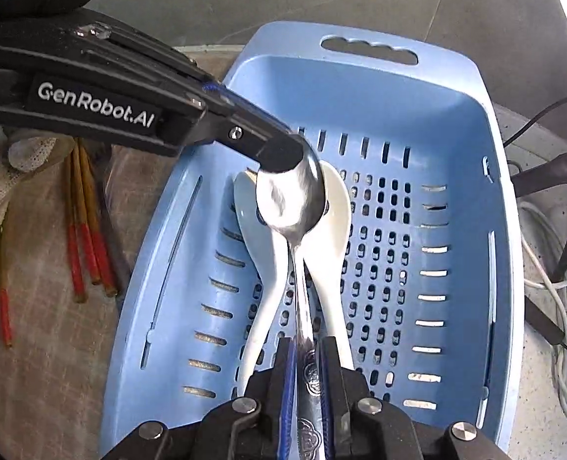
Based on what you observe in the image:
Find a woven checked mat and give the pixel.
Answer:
[33,359]

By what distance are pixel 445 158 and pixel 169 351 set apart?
9.21 inches

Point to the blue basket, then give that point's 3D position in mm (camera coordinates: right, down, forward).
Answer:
(498, 231), at (112, -3, 132)

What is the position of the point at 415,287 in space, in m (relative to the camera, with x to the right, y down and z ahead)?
(0.088, 0.037, 0.186)

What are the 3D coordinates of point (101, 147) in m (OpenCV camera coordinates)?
(-0.152, -0.073, 0.215)

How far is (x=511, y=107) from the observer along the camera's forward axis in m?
0.294

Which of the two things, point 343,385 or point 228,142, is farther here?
point 228,142

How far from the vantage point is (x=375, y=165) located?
0.758 ft

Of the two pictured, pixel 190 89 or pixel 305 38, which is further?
pixel 305 38

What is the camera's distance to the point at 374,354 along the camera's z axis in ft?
0.566

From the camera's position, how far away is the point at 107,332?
0.156 metres

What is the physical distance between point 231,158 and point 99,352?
0.148 m

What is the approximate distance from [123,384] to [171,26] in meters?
0.406

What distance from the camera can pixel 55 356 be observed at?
149 mm

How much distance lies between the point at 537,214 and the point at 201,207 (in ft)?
1.178

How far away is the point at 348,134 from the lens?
0.775ft

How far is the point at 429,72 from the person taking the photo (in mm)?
179

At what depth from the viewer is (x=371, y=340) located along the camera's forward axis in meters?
0.175

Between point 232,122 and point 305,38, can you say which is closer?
point 232,122
